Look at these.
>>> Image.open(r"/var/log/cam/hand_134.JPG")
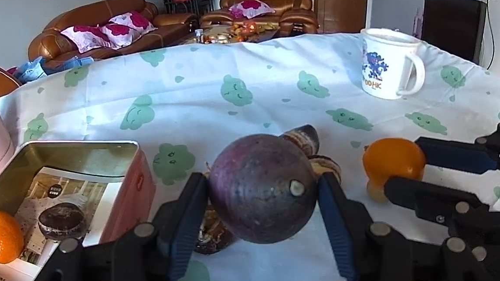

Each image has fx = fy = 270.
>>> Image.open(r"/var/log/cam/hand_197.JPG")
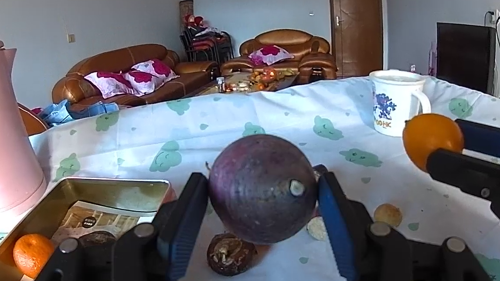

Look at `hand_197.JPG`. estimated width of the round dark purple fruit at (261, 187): 1.8 inches
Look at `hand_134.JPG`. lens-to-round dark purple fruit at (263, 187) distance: 3.9 inches
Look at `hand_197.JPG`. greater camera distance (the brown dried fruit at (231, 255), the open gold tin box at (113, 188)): the open gold tin box
